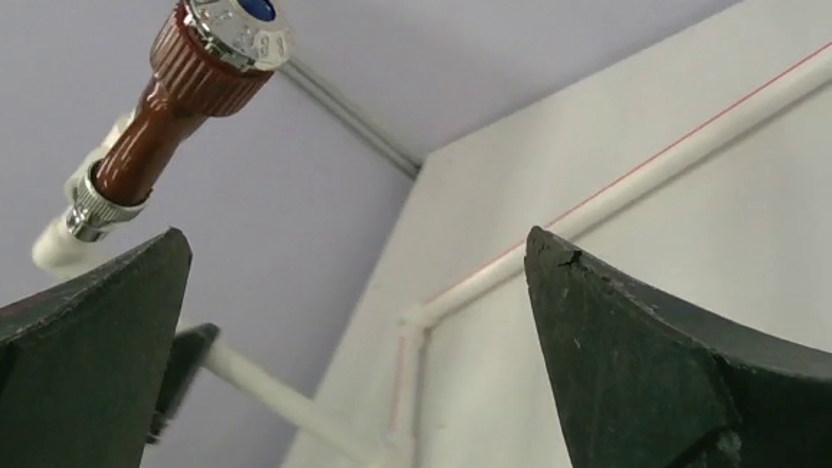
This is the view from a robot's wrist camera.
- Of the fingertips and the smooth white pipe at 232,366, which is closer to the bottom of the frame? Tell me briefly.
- The smooth white pipe at 232,366 is closer to the bottom edge than the fingertips.
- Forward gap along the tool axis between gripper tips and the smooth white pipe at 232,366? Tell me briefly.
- Approx. 0.09 m.
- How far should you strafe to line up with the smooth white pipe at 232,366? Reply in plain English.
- Roughly 0.11 m to the left for the smooth white pipe at 232,366.
